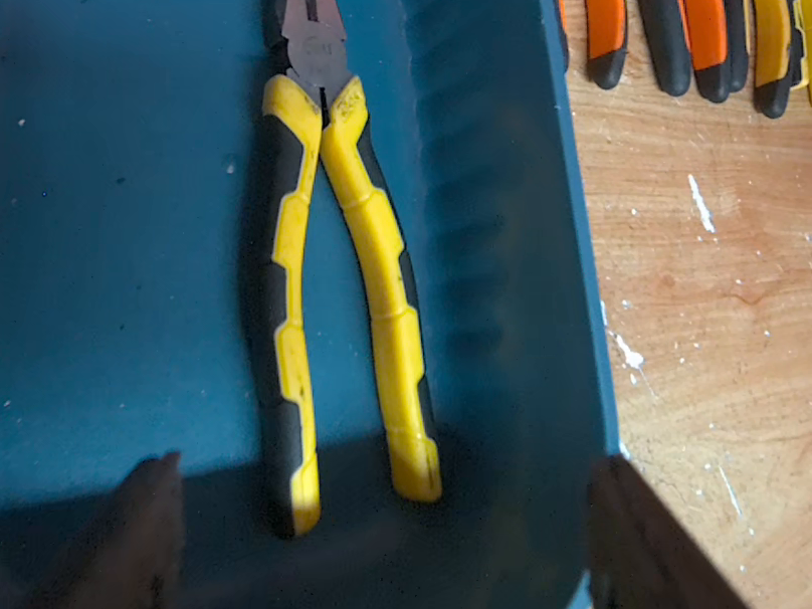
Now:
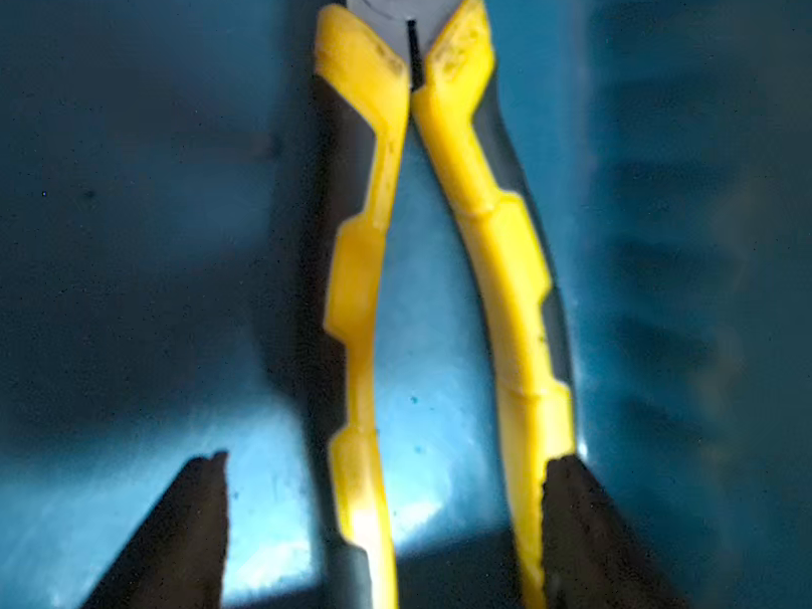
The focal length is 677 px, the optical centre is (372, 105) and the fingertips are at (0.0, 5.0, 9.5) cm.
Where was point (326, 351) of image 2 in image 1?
[272, 273]
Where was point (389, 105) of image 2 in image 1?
[311, 130]
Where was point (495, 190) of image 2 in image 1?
[370, 187]
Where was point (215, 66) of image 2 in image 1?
[203, 114]
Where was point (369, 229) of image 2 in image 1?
[299, 200]
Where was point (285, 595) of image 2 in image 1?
[233, 467]
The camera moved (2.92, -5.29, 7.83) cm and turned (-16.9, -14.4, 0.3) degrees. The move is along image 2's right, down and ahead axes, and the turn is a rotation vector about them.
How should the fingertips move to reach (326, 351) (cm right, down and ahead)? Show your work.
Same point in image 1: (272, 273)
Lens distortion: small
With the camera's turn undone = (272, 273) rotated by (16.9, 14.4, -0.3) degrees = (445, 69)
Parallax in y = 69 − 351 = -282 px
Pixels from centre = 69 − 105 = -36 px
Depth = (focal length × move down − pixels from centre × move ahead) / parallax = (677 × (-5.29) − (-36) × 7.83) / (-282) = (-3581.33 − (-281.88)) / (-282) = -3299.45 / (-282) = 11.7 cm
Right of the camera ≈ -0.8 cm
Down from the camera ≈ 4.0 cm
Offset = (right, down, depth) − fingertips = (-0.8, 4.0, 11.7) − (0.0, 5.0, 9.5) = (-0.8, -1.0, 2.2) cm
Between the fingers? no
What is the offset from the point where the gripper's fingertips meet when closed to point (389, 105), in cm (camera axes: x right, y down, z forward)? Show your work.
Same point in image 1: (311, 130)
Lens distortion: small
With the camera's turn undone = (311, 130) rotated by (16.9, 14.4, -0.3) degrees = (484, -76)
Parallax in y = -76 − 105 = -181 px
Pixels from centre = -76 − 105 = -181 px
Depth = (focal length × move down − pixels from centre × move ahead) / parallax = (677 × (-5.29) − (-181) × 7.83) / (-181) = (-3581.33 − (-1417.23)) / (-181) = -2164.1 / (-181) = 12.0 cm
Right of the camera = (x − centre x) × depth / focal length = (389 − 372) × 12.0 / 677 = 0.3 cm
Down from the camera = (y − centre y) × depth / focal length = (105 − 105) × 12.0 / 677 = 0.0 cm
Offset = (right, down, depth) − fingertips = (0.3, 0.0, 12.0) − (0.0, 5.0, 9.5) = (0.3, -5.0, 2.5) cm
Between the fingers? no
